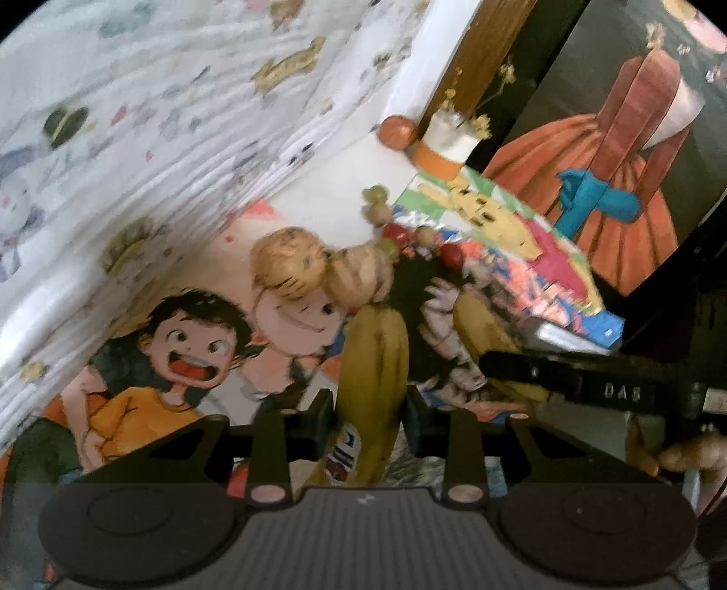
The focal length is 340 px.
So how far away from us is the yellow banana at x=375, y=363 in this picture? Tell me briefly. Around 13 cm.
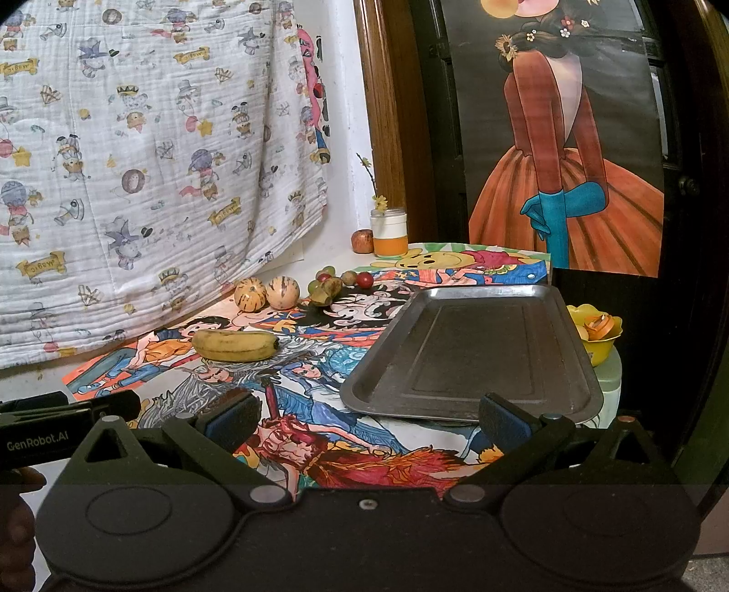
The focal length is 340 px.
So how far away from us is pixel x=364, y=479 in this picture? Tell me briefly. Around 19 cm.
